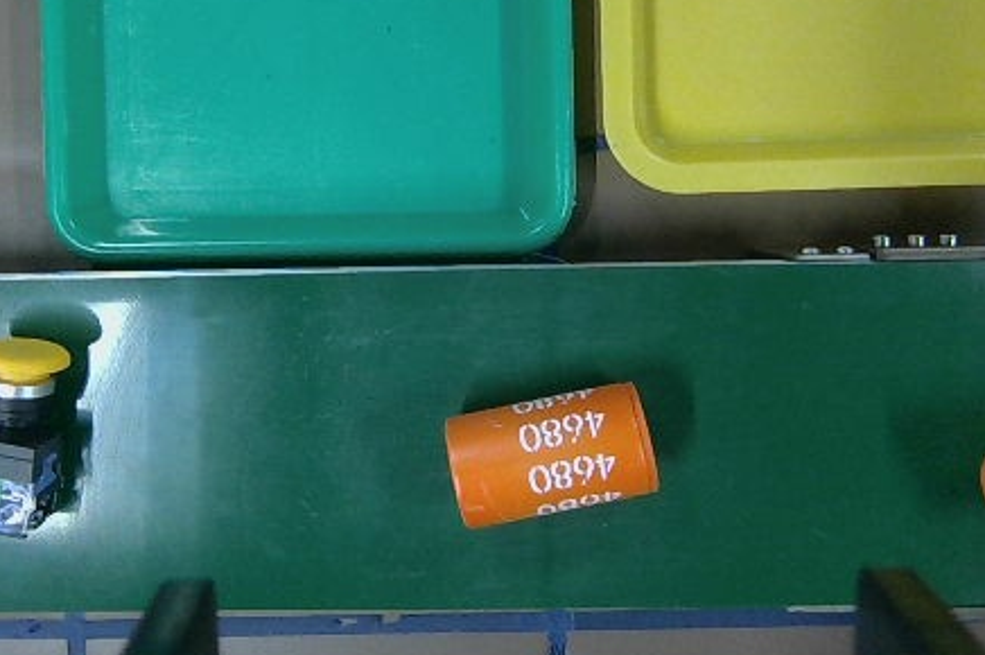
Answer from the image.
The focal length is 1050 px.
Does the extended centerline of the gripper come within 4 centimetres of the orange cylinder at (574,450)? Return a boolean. False
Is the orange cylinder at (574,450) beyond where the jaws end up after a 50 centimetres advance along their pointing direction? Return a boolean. False
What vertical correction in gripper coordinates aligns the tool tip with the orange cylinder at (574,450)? 6.7 centimetres down
